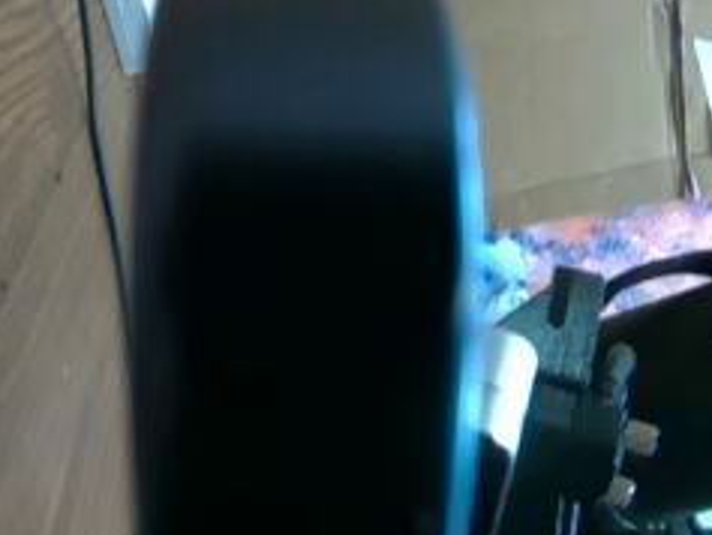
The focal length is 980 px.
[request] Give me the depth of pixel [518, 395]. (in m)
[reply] About 0.173 m.
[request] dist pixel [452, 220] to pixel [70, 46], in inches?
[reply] My estimate is 17.8 in.
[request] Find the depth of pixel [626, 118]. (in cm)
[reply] Roughly 101.6 cm from the viewpoint.
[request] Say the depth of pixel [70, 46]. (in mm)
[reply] Roughly 462 mm.
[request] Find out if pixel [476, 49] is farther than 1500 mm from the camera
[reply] No
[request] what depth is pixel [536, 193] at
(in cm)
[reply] Estimated at 105.6 cm.
